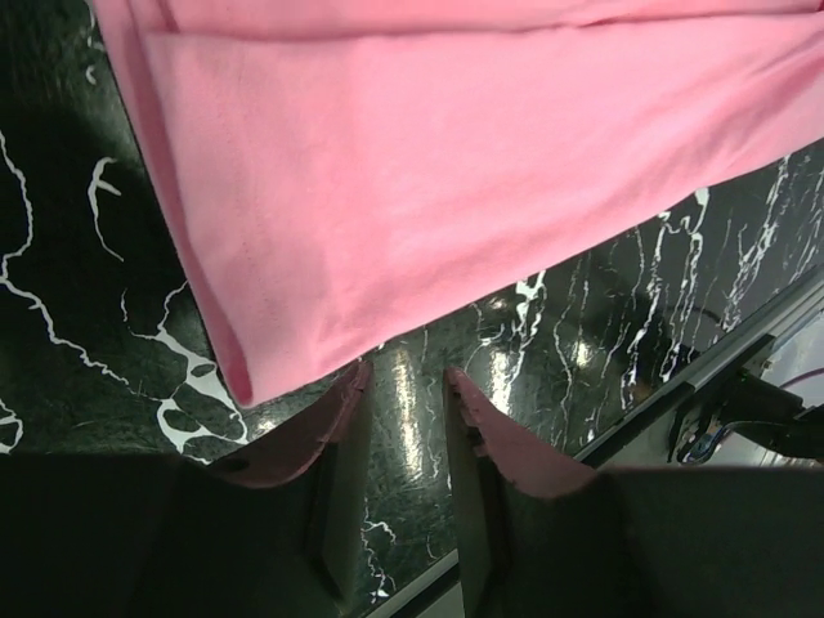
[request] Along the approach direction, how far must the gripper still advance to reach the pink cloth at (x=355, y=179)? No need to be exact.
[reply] Roughly 6 cm.
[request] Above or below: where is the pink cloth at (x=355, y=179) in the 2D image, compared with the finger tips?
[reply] Above.
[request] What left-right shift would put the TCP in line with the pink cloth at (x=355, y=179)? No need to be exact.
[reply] 2 cm left.
